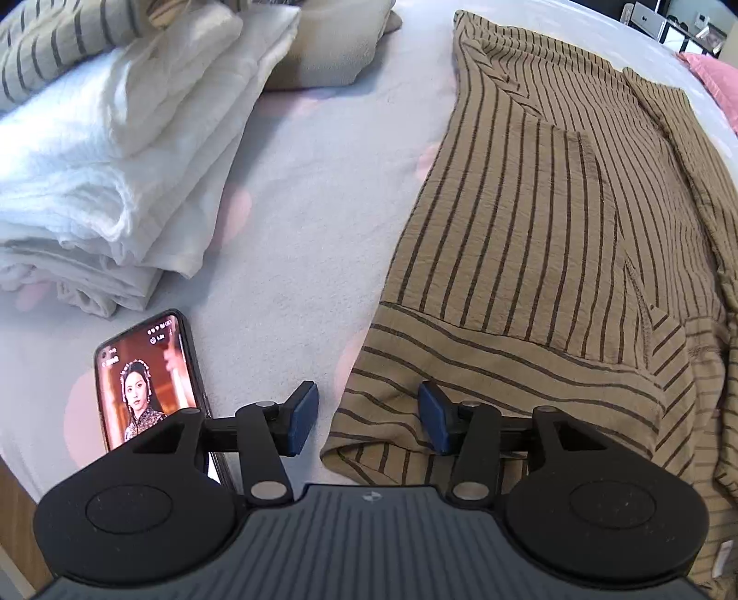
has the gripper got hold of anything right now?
It doesn't look like it's gripping anything; the jaws are open at the edge of the brown garment.

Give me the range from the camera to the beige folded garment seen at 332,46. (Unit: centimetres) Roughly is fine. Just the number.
24

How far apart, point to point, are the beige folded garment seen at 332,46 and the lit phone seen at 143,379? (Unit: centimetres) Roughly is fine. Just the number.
30

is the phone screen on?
Yes, it's on.

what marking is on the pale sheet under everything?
Pink dots

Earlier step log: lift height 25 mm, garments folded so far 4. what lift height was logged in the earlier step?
The logged lift height was 25 mm.

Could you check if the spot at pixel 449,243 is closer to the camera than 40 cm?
Yes.

